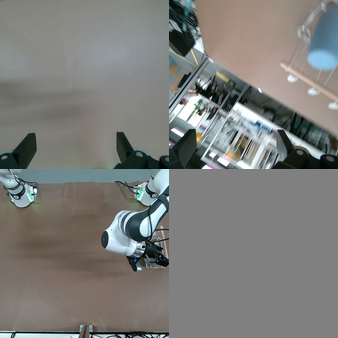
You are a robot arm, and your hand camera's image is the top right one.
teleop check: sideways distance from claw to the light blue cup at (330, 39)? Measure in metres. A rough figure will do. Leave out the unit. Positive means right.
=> 0.15
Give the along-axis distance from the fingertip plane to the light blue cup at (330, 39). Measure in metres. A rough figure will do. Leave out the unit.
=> 0.07
